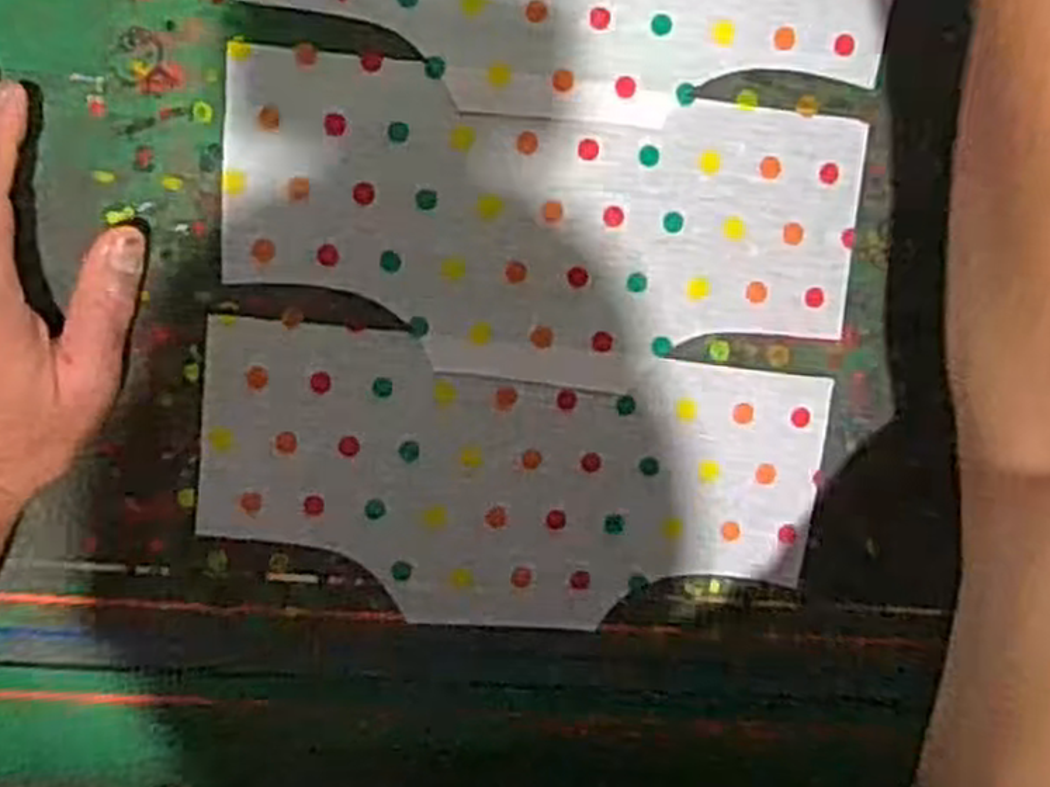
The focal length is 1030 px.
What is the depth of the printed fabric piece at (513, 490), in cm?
48.1
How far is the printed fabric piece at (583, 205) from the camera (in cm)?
46.3
